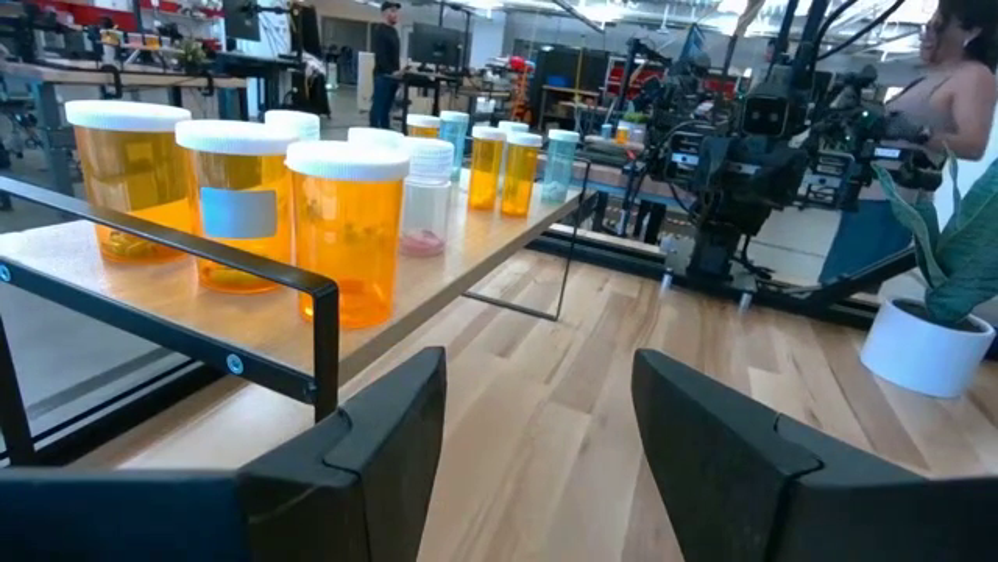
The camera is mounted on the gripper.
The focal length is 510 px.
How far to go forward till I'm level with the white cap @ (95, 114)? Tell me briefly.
Looks like 5.5 inches.
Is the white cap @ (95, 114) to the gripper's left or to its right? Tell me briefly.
It's left for the white cap @ (95, 114).
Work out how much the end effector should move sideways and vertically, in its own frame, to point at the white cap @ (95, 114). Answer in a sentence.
Move the gripper 7.6 inches to the left and 2.0 inches up.
